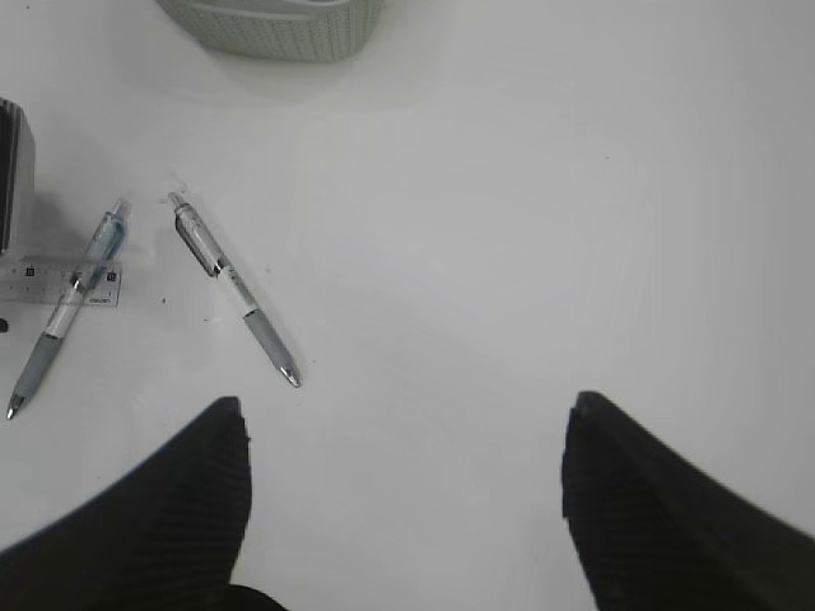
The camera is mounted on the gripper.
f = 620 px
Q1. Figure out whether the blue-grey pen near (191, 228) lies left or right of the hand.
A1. left

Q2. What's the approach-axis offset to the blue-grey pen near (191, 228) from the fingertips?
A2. about 11.2 in

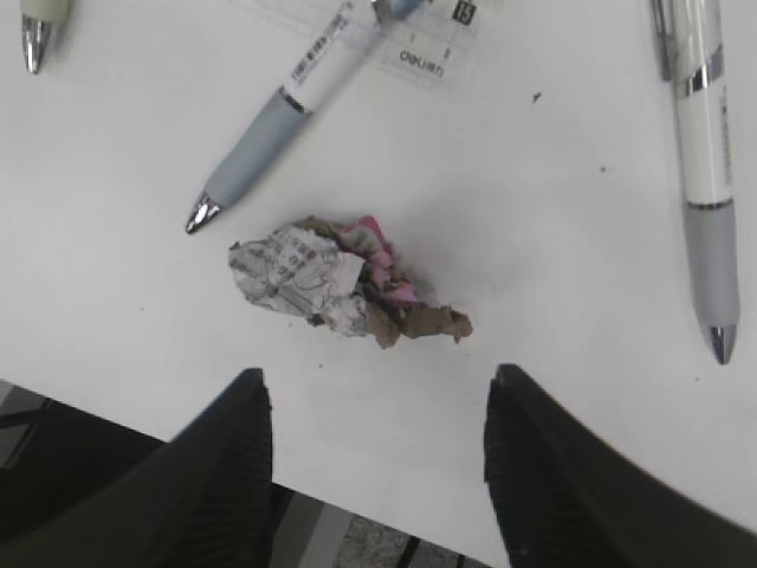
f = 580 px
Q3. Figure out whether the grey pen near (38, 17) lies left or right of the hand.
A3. left

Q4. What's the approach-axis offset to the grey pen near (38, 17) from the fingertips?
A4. about 3.1 in

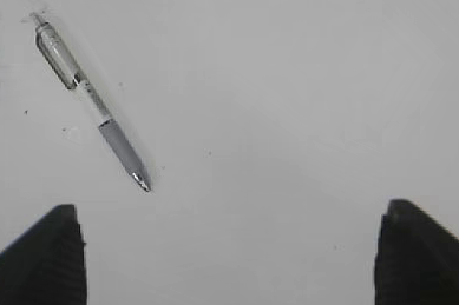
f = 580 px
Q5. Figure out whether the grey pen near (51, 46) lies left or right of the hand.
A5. left

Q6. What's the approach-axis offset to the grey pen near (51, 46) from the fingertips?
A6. about 11.3 in

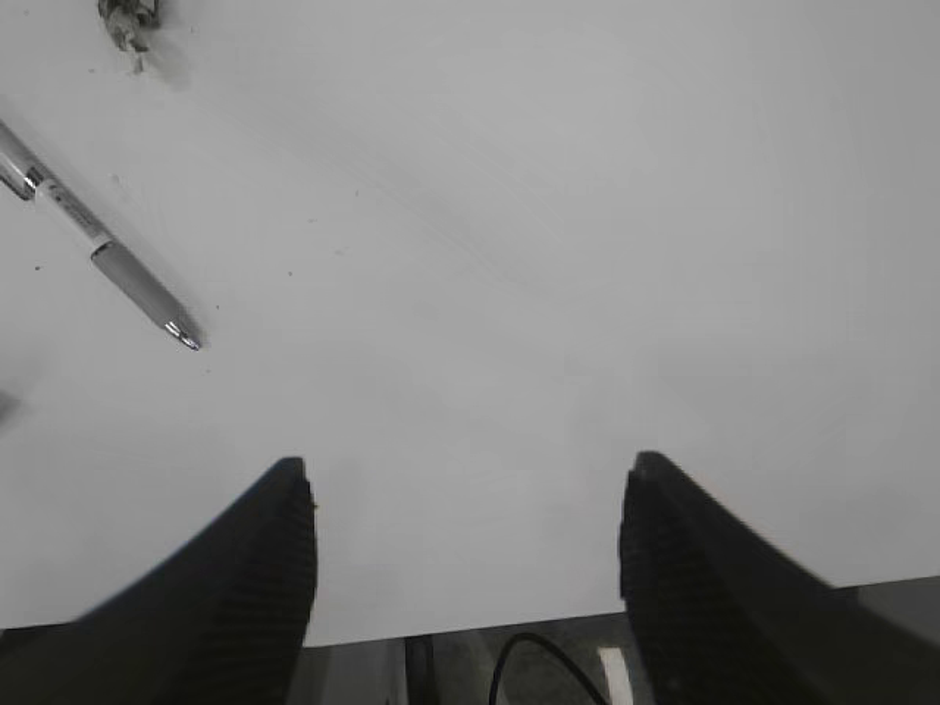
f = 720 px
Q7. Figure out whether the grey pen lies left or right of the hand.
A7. left

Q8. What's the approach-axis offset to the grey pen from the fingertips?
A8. about 7.7 in

